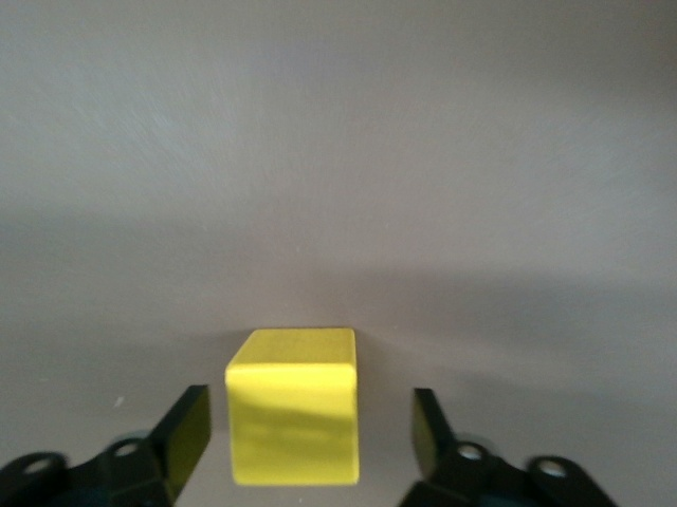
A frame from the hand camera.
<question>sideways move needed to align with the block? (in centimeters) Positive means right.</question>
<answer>-0.7</answer>
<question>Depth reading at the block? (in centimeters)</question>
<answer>15.6</answer>
